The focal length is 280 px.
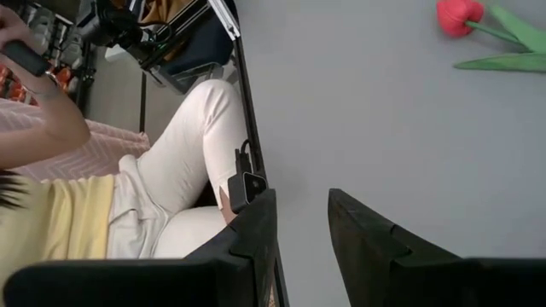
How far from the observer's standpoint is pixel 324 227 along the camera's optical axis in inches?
11.63

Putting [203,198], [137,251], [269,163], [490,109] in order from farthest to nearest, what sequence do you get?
[203,198] > [137,251] > [269,163] > [490,109]

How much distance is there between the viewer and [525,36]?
241mm

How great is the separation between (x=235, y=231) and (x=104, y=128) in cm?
205.8

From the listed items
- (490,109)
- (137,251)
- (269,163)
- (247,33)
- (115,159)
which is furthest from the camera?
(115,159)

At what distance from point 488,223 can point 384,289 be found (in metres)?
0.22

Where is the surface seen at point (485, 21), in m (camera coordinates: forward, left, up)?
(0.272, -0.209, 0.134)

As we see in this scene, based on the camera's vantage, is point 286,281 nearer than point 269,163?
Yes

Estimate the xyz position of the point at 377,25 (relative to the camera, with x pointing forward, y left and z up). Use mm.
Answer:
(343, -127, 164)

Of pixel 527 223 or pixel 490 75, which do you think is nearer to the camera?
pixel 527 223

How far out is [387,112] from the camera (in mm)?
300

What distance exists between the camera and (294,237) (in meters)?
0.31

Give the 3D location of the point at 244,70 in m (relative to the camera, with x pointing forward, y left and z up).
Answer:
(0.452, 0.052, 0.140)

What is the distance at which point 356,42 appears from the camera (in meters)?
0.35

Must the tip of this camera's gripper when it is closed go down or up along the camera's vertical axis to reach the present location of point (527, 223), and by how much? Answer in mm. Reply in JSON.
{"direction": "down", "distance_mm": 34}

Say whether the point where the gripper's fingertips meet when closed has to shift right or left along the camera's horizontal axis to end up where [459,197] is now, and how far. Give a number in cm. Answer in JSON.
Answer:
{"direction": "right", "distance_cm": 15.1}

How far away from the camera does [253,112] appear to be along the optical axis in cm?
41.2

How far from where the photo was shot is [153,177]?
0.65 metres

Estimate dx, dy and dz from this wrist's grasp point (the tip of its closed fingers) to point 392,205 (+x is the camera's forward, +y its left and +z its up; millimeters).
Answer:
(158, -103, -31)

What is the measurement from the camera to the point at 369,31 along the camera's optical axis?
0.35 meters

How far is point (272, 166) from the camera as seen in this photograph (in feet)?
1.17

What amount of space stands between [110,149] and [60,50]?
219.4 cm

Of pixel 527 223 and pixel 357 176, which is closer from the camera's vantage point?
pixel 527 223

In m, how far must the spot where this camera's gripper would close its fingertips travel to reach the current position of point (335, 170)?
0.21

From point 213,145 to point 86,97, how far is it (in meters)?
3.20

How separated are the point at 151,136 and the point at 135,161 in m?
1.45

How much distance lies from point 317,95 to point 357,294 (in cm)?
30.6
